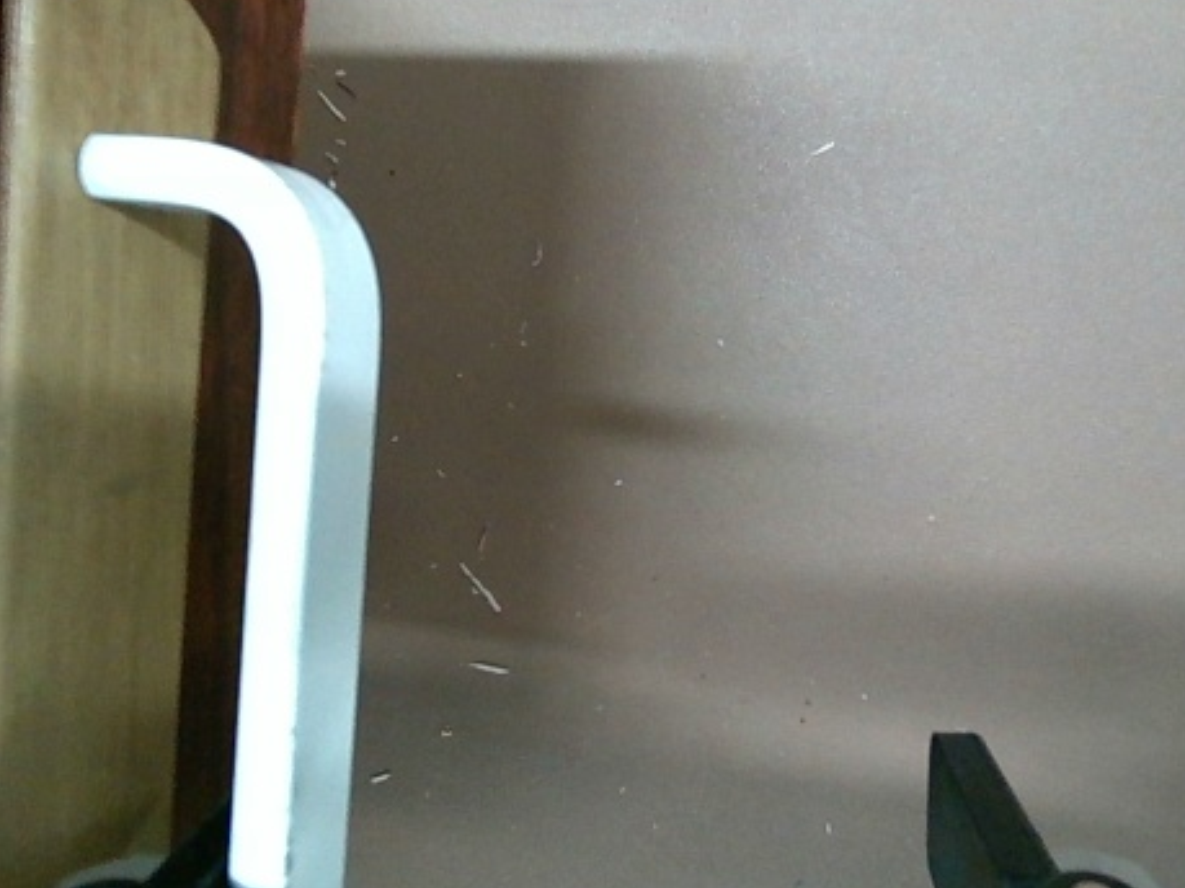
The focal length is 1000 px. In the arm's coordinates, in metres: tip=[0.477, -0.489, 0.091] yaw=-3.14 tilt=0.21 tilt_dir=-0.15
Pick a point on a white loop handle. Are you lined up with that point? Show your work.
White loop handle: pixel (303, 530)
Spot straight below the gripper: (747, 598)
Gap right in the image ~ -0.020 m
Gap up in the image ~ 0.051 m
Image right, in the arm's axes = (cos(yaw), sin(yaw)) = (cos(-3.14), sin(-3.14)) = (-1.000, -0.002)
Image up, in the arm's axes = (-sin(yaw), cos(yaw)) = (0.002, -1.000)
Move = gap right * image right + gap up * image up = -0.020 * (-1.000, -0.002) + 0.051 * (0.002, -1.000) = (0.020, -0.051) m
Target = tip + move = (0.477, -0.489) + (0.020, -0.051) = (0.497, -0.540) m
Length of the move = sqrt(0.020**2 + (-0.051)**2) = 0.055 m
Lined up (within 0.02 m)? 0.055 >= 0.02, so no
